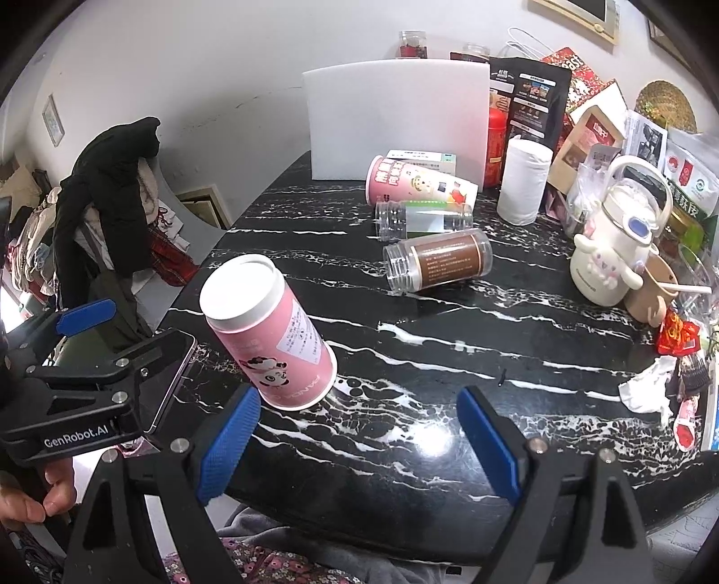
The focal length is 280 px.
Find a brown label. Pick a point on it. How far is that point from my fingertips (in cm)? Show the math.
Where the fingertips would meet: pixel (360, 386), depth ≈ 12.9 cm
Brown label: pixel (455, 258), depth ≈ 28.0 cm
Ahead = object depth - fingertip depth = 28.0 - 12.9 = 15.1 cm
Right of the fingertips ≈ 10.4 cm
Down from the fingertips ≈ -9.2 cm
Distance = √(ahead² + right² + down²) = √(15.1² + 10.4² + (-9.2)²) = 20.5 cm
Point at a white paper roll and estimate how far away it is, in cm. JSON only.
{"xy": [528, 159], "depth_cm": 29.0}
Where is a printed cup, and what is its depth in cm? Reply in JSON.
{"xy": [390, 179], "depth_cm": 37.2}
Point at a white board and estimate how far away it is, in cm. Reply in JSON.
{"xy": [370, 108], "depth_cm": 39.8}
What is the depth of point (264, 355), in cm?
18.6
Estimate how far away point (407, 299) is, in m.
0.318
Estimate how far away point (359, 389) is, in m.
0.260
